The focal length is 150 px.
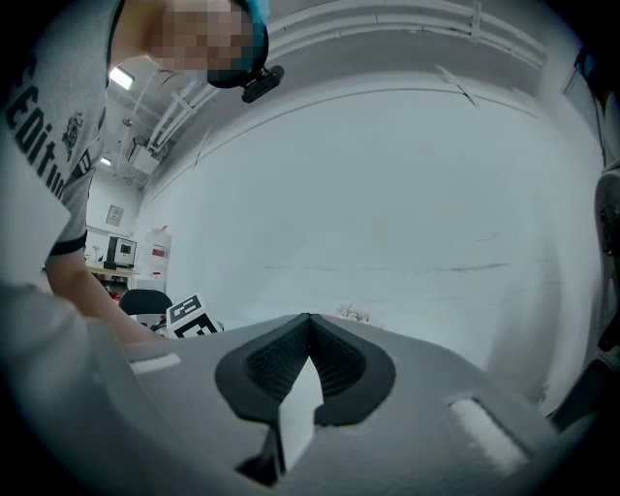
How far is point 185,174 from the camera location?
1269 millimetres

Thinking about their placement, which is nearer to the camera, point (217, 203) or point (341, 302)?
point (341, 302)

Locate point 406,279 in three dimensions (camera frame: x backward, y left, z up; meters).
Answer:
(-0.431, -0.316, -0.115)

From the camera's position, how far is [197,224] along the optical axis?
91.6 centimetres

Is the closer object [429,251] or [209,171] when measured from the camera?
[429,251]

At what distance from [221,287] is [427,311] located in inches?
36.32

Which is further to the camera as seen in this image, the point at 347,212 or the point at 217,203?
the point at 217,203

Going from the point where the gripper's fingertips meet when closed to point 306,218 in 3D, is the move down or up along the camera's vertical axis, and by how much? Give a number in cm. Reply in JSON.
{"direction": "up", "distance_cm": 16.4}

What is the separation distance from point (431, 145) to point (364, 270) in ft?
2.094

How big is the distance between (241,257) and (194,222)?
0.646 metres

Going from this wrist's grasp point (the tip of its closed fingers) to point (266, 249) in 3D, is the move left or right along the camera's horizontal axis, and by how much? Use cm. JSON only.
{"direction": "left", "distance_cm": 19.2}

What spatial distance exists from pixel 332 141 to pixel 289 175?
0.921ft

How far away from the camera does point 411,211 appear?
46.5 cm

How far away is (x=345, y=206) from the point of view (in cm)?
55.8

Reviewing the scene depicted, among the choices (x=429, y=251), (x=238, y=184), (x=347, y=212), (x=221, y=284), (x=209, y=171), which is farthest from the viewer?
(x=209, y=171)

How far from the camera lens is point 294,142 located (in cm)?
73.1

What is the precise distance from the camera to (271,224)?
2.172 ft

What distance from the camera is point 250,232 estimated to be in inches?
27.55

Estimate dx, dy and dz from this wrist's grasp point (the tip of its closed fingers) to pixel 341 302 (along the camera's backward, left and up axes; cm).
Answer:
(-38.3, -11.4, -15.0)

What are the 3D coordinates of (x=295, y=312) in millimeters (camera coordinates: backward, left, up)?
(-538, 59, -262)

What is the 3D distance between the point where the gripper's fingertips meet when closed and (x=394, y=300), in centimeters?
44.9

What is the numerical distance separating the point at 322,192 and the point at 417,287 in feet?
1.677

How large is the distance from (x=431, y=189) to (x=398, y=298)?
1.401 ft

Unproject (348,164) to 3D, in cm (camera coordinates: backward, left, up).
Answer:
(-58.9, -16.4, 35.6)

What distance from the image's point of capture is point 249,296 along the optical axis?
0.627 metres

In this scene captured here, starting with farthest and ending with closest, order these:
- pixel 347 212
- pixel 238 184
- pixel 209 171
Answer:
pixel 209 171, pixel 238 184, pixel 347 212

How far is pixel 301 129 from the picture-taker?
73.9 centimetres
